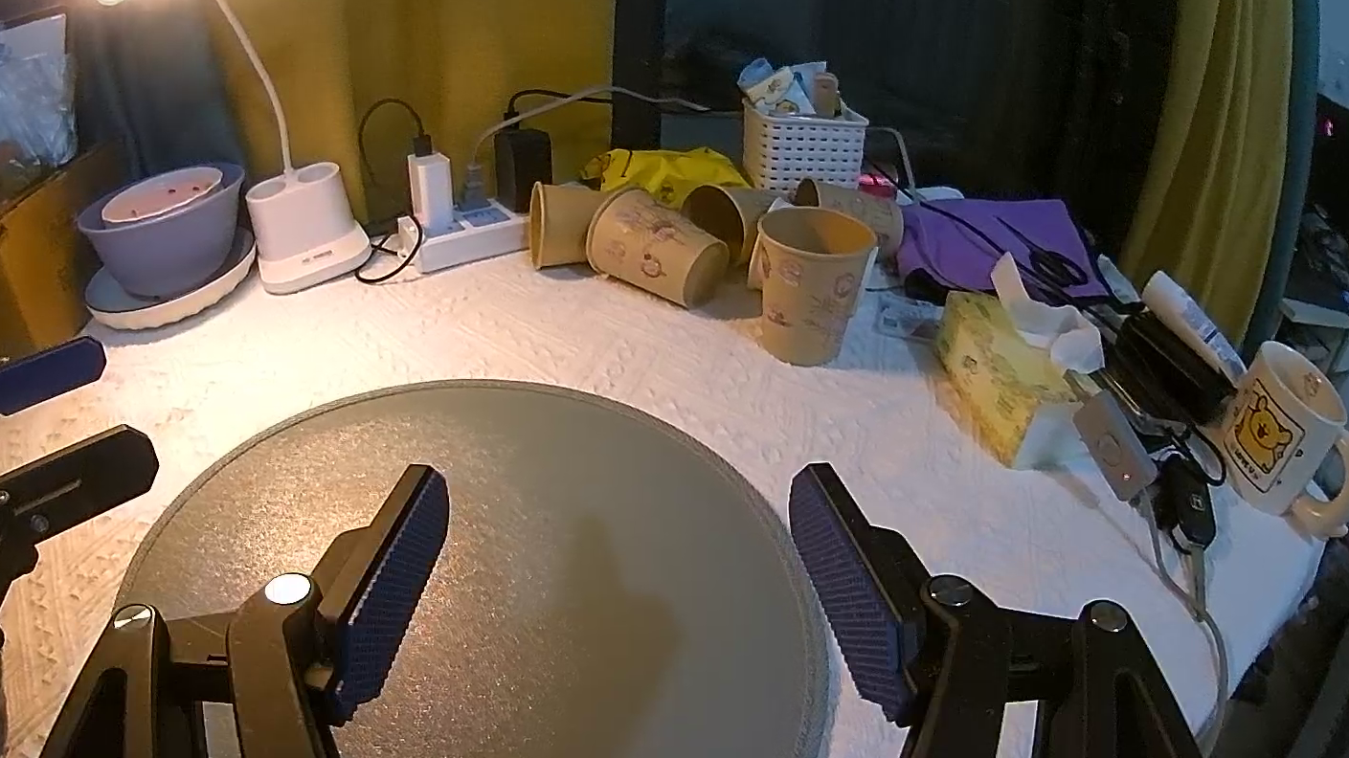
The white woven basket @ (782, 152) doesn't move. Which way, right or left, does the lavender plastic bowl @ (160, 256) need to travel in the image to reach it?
right
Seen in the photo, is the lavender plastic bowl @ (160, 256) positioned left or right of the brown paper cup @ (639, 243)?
left
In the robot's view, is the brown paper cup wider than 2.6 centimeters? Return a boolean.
True
